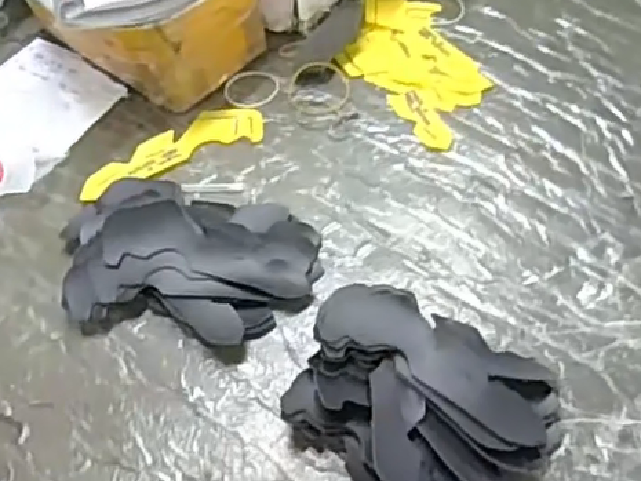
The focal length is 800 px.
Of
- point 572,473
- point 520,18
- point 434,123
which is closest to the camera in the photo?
point 572,473

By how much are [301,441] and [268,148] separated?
9.60 inches

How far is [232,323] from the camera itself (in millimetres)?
530

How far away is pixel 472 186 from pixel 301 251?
13.7cm

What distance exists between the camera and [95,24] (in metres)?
0.600

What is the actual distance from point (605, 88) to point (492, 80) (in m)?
0.092

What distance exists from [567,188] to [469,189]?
71 mm

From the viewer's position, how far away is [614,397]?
0.475 metres

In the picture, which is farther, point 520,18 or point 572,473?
point 520,18

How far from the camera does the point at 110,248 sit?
0.558 metres

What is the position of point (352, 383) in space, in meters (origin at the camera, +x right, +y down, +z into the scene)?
(0.020, 0.085, 0.486)

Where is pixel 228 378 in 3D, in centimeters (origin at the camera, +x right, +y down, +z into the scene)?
(-5.7, 8.6, 51.8)

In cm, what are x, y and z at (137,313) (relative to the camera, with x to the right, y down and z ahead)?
(-12.2, 4.8, 55.6)

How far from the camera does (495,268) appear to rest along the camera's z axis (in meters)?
0.543

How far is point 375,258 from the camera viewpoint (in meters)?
0.561

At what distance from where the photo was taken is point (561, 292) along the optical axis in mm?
525

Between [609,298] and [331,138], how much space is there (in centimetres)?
24.5

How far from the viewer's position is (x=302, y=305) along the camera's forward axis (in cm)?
54.8

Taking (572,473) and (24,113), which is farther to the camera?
(24,113)

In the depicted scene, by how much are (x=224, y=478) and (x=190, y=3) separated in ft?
1.147

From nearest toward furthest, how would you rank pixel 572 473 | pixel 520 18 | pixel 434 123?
pixel 572 473
pixel 434 123
pixel 520 18

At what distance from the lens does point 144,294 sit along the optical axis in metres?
0.551
